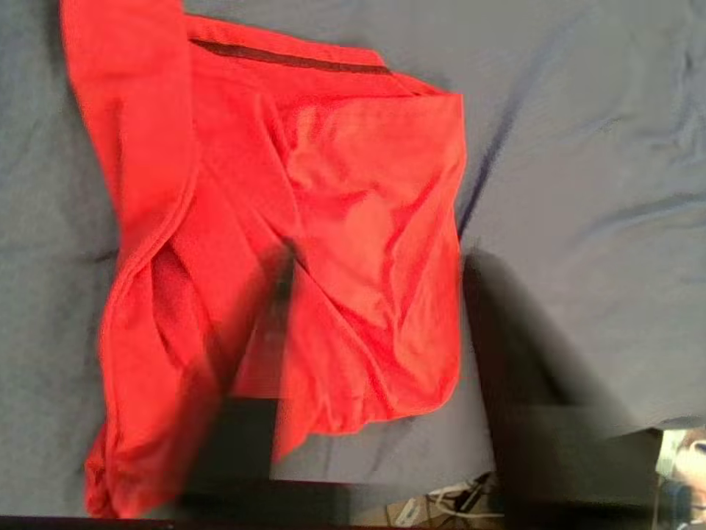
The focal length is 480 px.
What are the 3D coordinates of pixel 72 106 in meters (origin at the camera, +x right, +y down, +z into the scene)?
(-0.158, -0.089, 0.266)

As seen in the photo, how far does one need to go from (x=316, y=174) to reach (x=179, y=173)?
11.4cm

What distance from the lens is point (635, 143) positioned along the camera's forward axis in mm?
675

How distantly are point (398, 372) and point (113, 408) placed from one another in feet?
0.773

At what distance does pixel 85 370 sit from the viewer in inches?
11.09

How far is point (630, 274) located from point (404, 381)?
1.535 ft

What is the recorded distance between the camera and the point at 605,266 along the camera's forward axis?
655mm

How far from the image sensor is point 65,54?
0.861 feet

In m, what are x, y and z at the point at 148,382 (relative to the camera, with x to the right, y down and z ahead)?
(-0.110, 0.063, 0.254)

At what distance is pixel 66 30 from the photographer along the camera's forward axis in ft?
0.805

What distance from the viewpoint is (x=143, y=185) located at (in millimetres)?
261

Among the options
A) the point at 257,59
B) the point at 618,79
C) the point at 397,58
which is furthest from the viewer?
the point at 618,79

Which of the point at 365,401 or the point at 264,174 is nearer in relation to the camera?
the point at 264,174

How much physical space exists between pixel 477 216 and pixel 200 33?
297 mm

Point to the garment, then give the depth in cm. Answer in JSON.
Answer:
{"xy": [281, 185], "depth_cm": 31.0}

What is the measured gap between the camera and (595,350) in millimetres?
656

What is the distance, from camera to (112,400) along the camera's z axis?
0.813ft

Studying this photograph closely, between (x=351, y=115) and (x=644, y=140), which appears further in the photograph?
(x=644, y=140)
